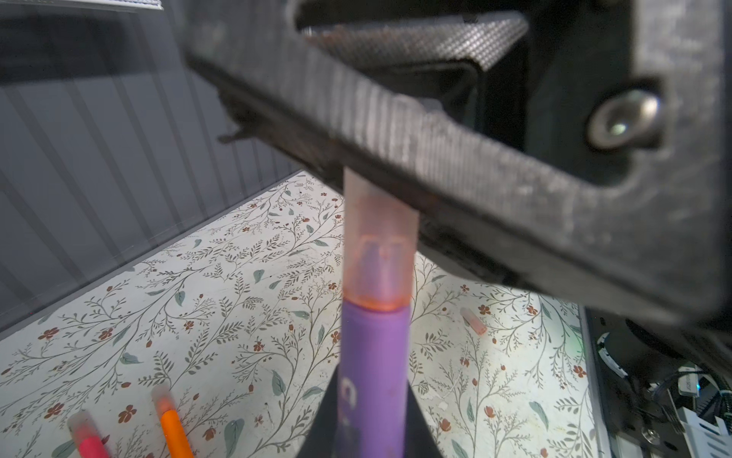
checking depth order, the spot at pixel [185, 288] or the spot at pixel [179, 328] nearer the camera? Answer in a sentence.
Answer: Of the spot at pixel [185, 288] and the spot at pixel [179, 328], the shallower in depth is the spot at pixel [179, 328].
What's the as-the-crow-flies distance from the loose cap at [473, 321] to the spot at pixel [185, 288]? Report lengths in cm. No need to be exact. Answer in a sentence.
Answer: The direct distance between the loose cap at [473, 321] and the spot at pixel [185, 288] works out to 47 cm.
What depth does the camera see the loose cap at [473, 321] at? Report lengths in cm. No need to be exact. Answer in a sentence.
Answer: The distance from the camera to the loose cap at [473, 321] is 39 cm.
